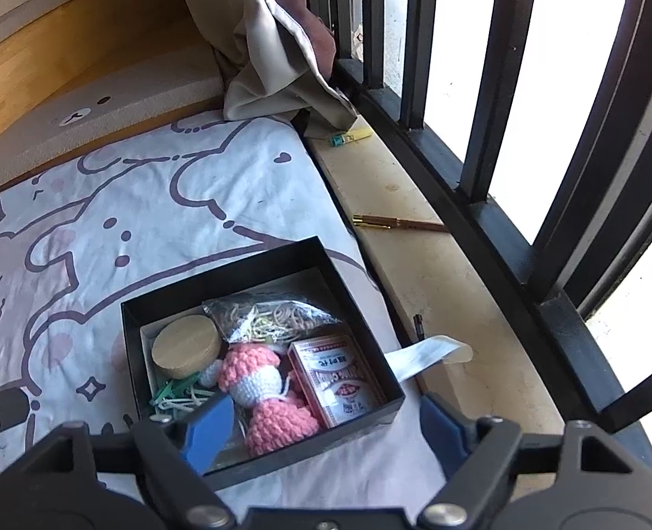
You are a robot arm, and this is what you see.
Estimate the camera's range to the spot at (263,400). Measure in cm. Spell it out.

thirty centimetres

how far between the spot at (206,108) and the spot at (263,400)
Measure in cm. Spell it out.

fifty-four centimetres

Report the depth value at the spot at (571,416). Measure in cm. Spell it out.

twenty-eight centimetres

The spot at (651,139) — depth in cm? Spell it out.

twenty centimetres

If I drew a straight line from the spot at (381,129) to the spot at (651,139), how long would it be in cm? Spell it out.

thirty-eight centimetres

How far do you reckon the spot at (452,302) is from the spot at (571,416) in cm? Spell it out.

twenty centimetres

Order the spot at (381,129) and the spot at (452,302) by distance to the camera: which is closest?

the spot at (452,302)

